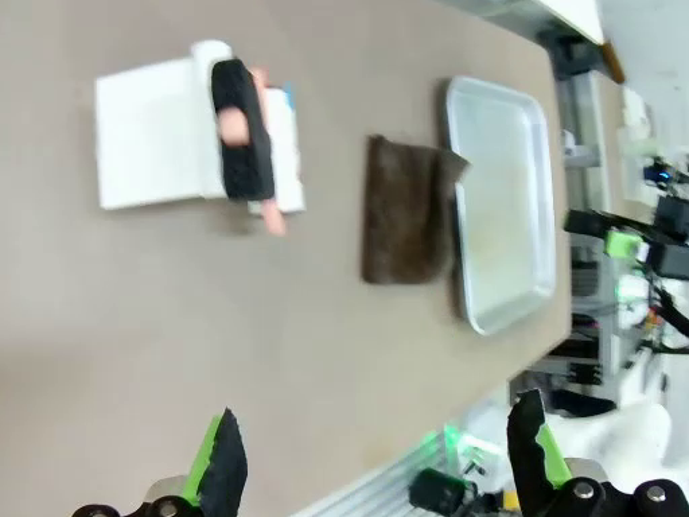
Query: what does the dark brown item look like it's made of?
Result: It looks like soft fabric.
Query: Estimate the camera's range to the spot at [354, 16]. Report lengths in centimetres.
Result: 51.5 cm
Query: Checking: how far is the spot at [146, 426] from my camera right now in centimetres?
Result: 36.1 cm
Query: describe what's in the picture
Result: A wrist camera view of a table with a shallow silver tray, a folded brown cloth and a white item with a black and pink piece on it, with black and green gripper jaws at the bottom and cluttered equipment on the right.
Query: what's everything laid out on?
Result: a plain beige tabletop
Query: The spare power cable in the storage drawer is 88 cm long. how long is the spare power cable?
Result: 88 cm
